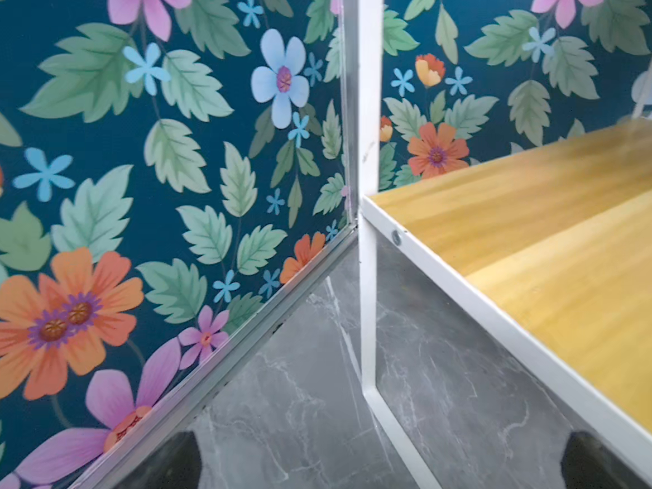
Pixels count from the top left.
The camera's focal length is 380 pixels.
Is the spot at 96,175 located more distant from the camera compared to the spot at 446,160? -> nope
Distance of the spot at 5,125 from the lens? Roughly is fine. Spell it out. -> twenty-four centimetres
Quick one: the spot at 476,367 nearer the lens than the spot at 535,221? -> nope
